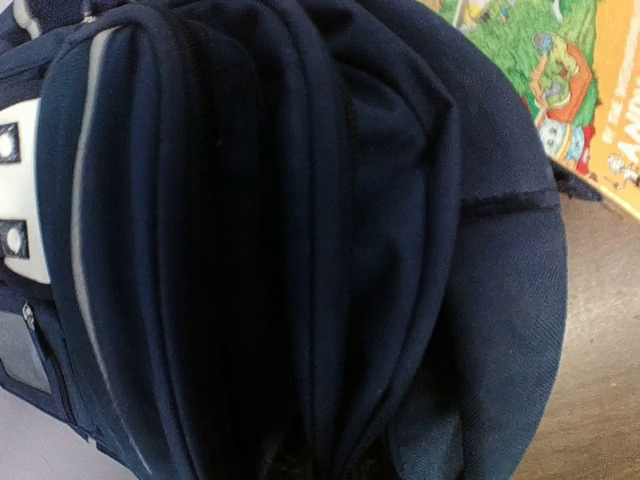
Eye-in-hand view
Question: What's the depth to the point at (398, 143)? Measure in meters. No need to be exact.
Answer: 0.08 metres

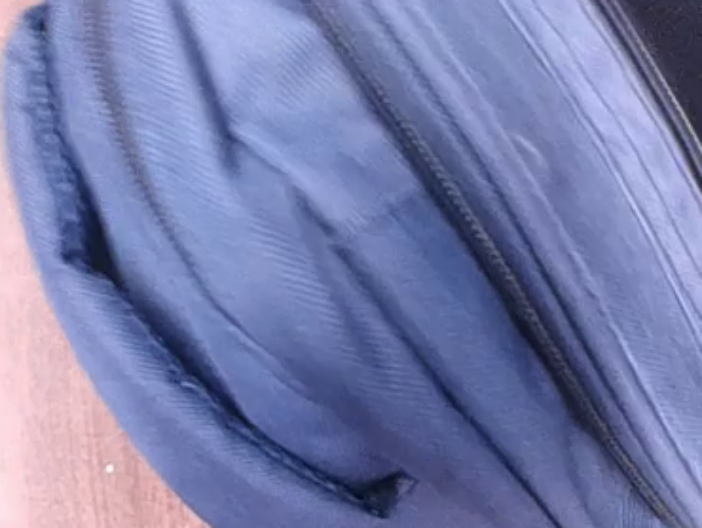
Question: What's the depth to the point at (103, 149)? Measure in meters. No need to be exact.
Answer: 0.11 metres

